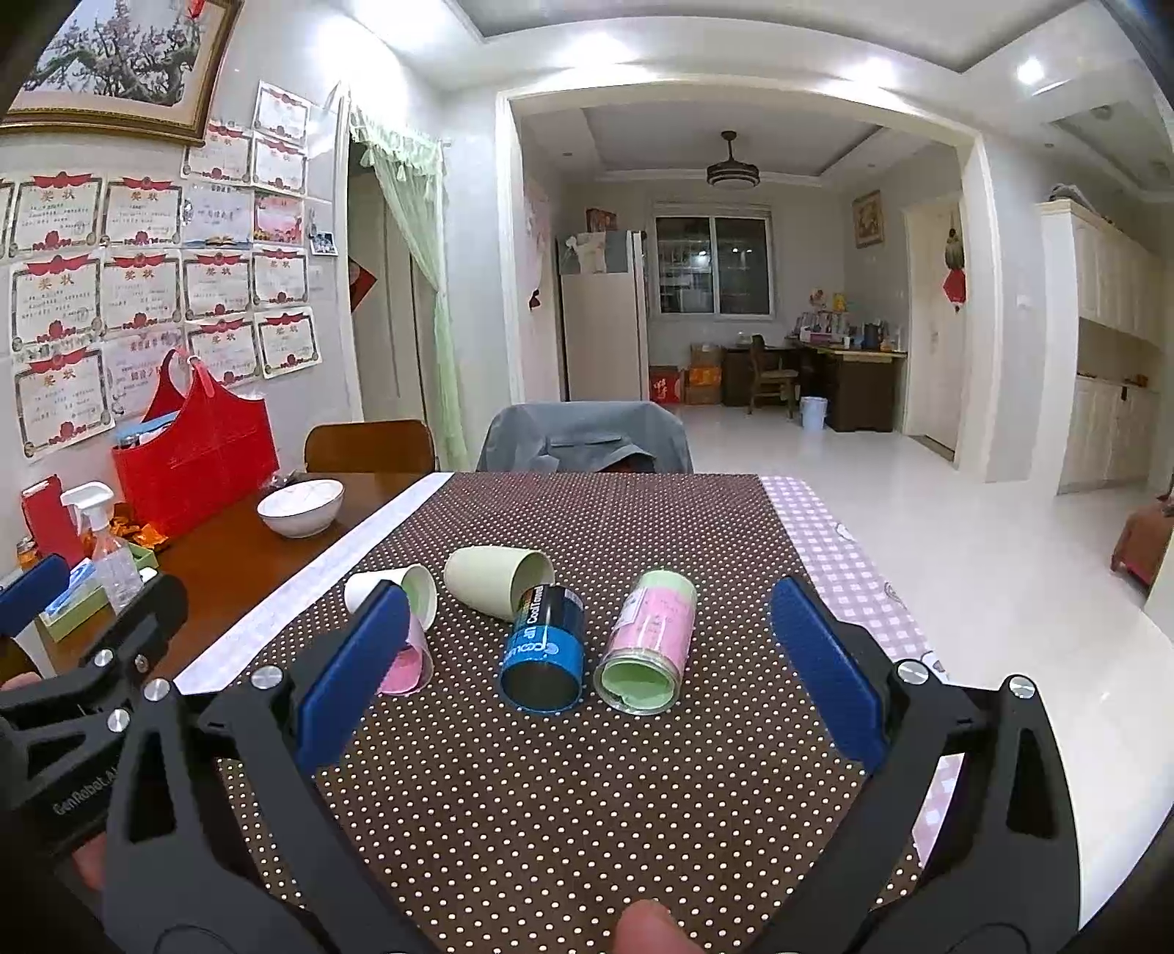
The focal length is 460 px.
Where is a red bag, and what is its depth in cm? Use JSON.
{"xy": [213, 455], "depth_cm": 74.1}
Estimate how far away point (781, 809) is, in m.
0.216
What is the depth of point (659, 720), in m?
0.318
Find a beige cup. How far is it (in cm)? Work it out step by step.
Location: (486, 577)
Edge pixels: (495, 616), (502, 546)
Span in pixels = √((502 − 495)² + (616 − 546)²) = 70 px
True span ≈ 7.2 cm
Depth = focal length × true span / span in pixels = 460 × 7.2 / 70 = 47.3 cm
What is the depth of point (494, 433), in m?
1.138
